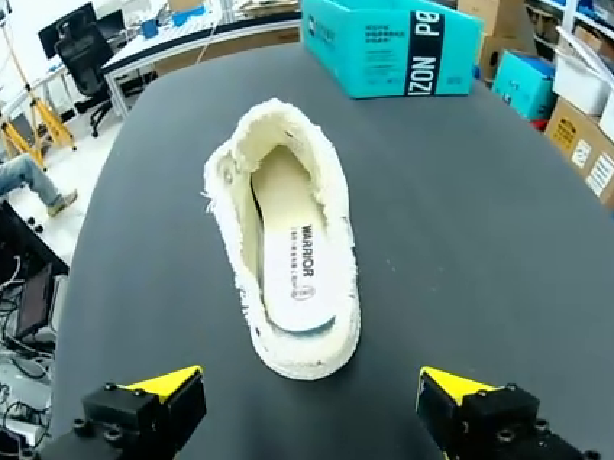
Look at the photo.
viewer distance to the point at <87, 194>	180.3 centimetres
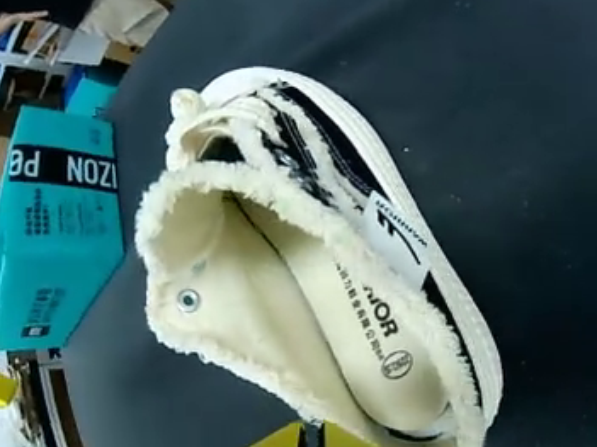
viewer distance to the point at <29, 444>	76.8 centimetres
